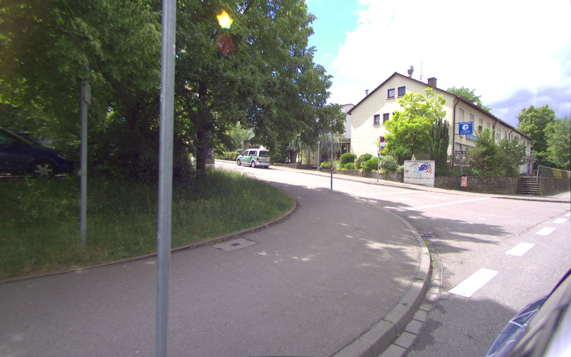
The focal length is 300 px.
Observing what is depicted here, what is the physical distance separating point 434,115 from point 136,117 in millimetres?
22424

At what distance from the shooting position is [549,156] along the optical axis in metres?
52.8

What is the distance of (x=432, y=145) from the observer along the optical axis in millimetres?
21345

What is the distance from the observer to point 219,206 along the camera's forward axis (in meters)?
8.02

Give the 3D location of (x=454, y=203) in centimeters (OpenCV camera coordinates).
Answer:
(774, 120, 1320)

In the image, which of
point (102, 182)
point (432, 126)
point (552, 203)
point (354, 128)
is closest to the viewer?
point (102, 182)

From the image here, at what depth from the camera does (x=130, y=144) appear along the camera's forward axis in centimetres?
837

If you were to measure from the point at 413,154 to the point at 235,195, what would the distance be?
72.5ft

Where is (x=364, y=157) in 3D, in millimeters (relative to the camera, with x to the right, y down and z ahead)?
(7221, -1460, 25697)

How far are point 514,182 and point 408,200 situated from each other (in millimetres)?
15910

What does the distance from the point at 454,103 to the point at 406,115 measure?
4774 mm

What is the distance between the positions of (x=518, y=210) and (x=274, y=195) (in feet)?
33.0

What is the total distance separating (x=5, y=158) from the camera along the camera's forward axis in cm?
822

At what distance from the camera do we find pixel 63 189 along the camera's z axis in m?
6.96

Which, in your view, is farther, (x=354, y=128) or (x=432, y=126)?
(x=354, y=128)

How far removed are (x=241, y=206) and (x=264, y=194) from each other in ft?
6.59

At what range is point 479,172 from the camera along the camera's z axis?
2099 centimetres

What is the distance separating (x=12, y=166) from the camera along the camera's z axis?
27.4 ft

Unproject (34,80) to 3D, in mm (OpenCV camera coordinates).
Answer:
(-3764, -1387, 4501)

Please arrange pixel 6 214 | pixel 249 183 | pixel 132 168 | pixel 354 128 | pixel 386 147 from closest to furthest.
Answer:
pixel 6 214, pixel 132 168, pixel 249 183, pixel 386 147, pixel 354 128

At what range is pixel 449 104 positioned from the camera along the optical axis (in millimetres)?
24772

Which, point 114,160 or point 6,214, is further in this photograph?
point 114,160

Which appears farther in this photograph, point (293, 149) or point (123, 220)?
point (293, 149)
